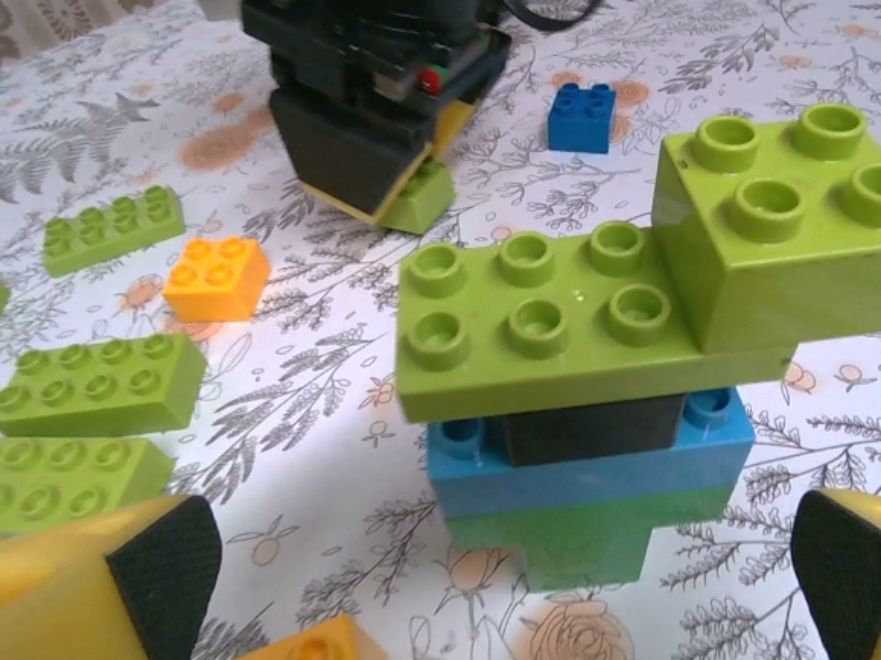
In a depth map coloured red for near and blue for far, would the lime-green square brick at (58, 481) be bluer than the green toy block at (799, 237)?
yes
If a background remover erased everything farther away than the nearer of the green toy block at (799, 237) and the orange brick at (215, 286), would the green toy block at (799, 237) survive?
yes
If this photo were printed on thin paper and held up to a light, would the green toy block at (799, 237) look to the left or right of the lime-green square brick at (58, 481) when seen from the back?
left
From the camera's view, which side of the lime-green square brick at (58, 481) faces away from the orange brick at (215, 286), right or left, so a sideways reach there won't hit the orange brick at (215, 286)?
left
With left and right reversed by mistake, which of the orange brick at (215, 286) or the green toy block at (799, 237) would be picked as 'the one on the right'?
the orange brick
